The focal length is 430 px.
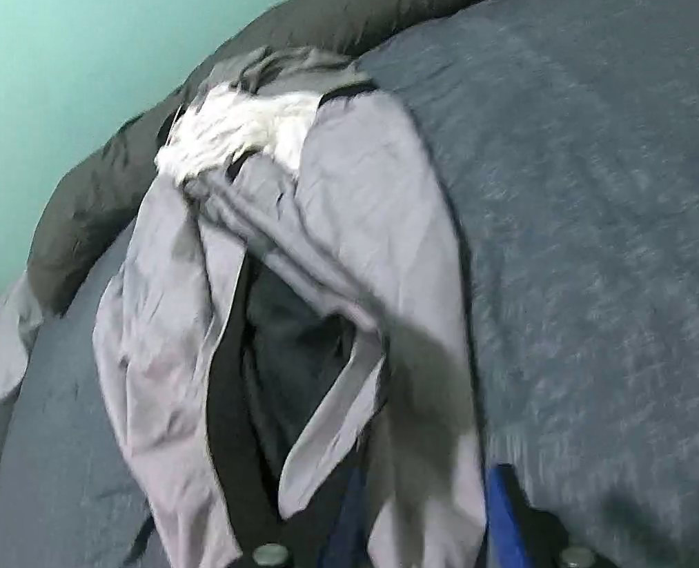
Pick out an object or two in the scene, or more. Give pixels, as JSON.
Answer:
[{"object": "grey garment", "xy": [398, 323]}]

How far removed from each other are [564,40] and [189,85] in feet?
2.71

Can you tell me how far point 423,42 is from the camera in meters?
0.63

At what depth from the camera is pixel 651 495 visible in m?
0.13

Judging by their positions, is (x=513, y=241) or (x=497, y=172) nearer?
(x=513, y=241)

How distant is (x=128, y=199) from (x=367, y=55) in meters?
0.62

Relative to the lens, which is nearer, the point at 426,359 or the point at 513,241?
the point at 426,359

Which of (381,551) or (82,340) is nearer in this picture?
(381,551)

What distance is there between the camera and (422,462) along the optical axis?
18.8 cm

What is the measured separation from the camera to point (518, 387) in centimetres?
20.5

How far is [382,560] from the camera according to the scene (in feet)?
0.50

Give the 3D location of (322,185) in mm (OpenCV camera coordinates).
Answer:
(-29, -101, 425)

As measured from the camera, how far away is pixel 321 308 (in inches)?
10.47

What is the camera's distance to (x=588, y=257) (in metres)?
0.23

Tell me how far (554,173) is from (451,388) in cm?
18.7

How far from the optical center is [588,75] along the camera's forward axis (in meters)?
0.34

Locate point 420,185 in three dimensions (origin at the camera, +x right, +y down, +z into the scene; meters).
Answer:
(0.054, -0.080, 0.332)

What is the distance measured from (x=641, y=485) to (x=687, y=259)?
0.435 ft
